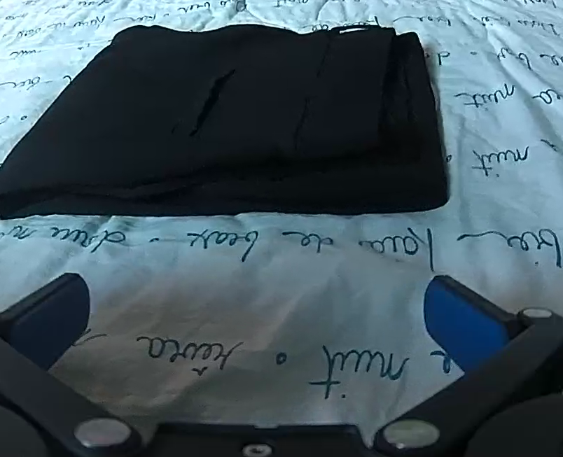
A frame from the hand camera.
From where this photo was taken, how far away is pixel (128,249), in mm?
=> 283 mm
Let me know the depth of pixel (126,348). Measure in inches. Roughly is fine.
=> 9 in
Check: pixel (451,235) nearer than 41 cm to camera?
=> yes
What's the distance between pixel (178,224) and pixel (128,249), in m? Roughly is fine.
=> 0.03 m
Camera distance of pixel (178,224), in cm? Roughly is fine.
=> 29 cm
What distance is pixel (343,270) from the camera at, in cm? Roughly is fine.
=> 25 cm
